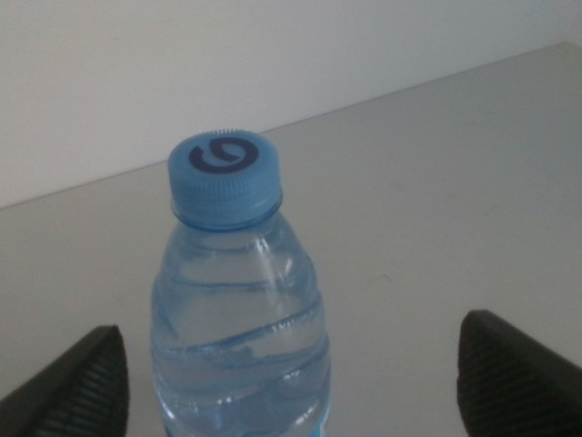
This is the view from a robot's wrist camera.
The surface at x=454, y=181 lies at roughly 0.45 m from the camera.
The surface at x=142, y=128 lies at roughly 0.46 m from the camera.
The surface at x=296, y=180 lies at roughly 0.46 m from the camera.
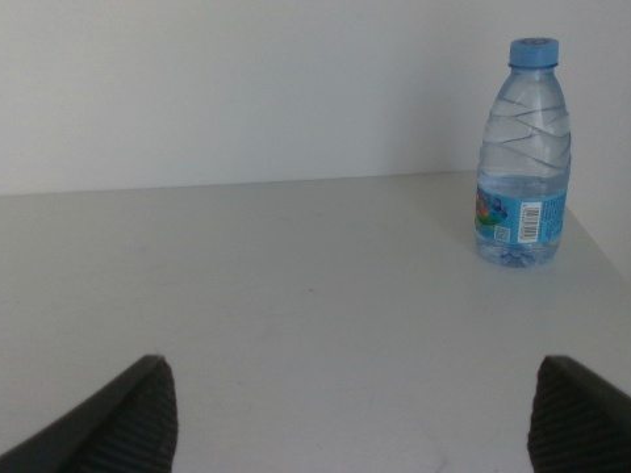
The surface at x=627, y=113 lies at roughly 0.59 m from the camera.
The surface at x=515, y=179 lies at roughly 0.43 m from the camera.
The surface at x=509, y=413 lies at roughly 0.34 m from the camera.
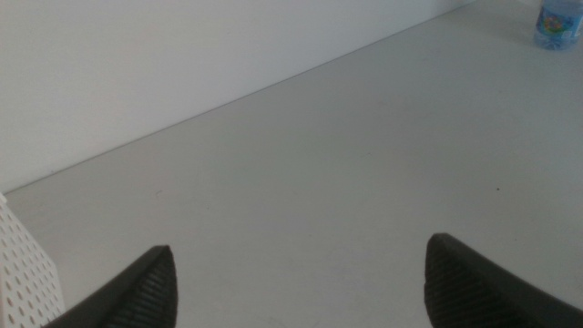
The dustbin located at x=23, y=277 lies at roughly 0.37 m from the camera.
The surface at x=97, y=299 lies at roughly 0.09 m from the camera.
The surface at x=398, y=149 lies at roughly 0.54 m from the camera.
